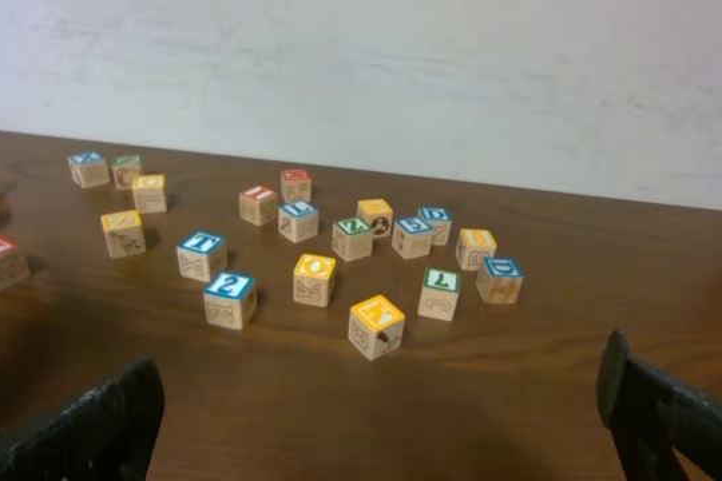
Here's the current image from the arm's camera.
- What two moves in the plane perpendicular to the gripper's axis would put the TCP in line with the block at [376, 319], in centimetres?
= left: 0.1 and down: 11.1
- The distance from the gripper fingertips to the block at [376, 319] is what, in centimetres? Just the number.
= 21.8
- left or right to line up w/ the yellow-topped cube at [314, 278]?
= left
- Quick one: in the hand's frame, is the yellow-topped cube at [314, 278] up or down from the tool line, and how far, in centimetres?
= down: 10.3
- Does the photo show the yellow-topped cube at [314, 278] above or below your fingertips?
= above
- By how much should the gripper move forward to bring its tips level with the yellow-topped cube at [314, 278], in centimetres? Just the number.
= 23.3
